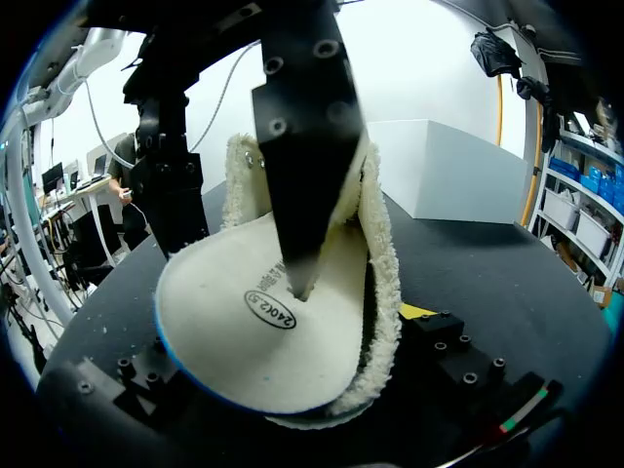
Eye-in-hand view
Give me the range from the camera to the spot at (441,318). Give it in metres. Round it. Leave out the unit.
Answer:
0.07
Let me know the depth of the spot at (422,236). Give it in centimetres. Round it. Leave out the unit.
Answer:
22
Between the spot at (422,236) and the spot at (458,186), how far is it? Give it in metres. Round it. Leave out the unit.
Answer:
0.12
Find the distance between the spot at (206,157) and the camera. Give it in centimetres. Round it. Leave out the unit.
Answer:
135
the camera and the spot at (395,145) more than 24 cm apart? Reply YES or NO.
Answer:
YES
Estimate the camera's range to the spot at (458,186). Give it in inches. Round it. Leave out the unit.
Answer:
10
